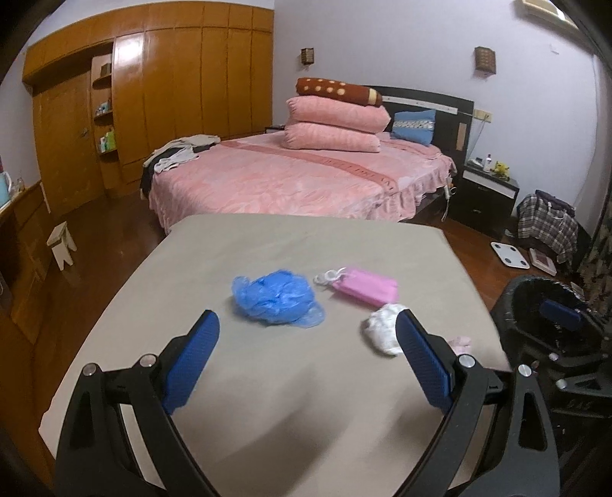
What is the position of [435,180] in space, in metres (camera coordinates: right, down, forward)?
(0.833, -0.466, 1.331)

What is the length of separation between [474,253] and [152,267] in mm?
1644

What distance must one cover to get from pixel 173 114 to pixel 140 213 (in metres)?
1.361

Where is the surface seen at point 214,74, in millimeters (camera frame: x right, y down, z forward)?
(-1225, -2303, 2243)

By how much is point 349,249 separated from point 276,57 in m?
3.696

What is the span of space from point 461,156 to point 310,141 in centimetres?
137.2

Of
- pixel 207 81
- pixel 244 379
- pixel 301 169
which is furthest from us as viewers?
pixel 207 81

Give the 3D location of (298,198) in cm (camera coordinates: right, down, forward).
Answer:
(-2.7, -15.9, 69.9)

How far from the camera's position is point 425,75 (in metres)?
1.532

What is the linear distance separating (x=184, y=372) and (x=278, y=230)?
383 millimetres

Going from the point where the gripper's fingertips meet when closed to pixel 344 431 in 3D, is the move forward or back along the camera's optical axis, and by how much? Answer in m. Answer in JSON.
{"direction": "forward", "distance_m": 0.030}

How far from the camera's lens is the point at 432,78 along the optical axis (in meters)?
1.496

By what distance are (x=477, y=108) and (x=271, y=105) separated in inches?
113.40

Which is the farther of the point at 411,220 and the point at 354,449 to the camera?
the point at 411,220

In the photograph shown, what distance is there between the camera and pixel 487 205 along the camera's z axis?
1.380 metres

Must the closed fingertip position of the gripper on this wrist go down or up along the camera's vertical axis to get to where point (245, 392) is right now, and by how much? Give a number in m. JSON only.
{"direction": "down", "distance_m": 0.100}

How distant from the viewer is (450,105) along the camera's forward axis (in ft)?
4.876

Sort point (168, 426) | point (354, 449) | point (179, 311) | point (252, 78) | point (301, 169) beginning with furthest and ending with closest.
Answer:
point (252, 78) > point (301, 169) > point (179, 311) > point (354, 449) > point (168, 426)

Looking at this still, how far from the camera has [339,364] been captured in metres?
0.220

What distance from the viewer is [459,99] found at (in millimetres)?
1403

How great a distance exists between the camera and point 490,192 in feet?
4.341

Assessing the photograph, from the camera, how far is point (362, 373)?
0.691 feet

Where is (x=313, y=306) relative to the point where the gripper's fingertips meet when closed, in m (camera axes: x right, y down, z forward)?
(0.007, 0.033, 0.156)

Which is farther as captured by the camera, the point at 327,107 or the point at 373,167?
the point at 327,107

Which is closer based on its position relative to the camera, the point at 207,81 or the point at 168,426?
the point at 168,426

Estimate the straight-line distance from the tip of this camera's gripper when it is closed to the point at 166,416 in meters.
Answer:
0.096

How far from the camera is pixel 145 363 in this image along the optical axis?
0.203ft
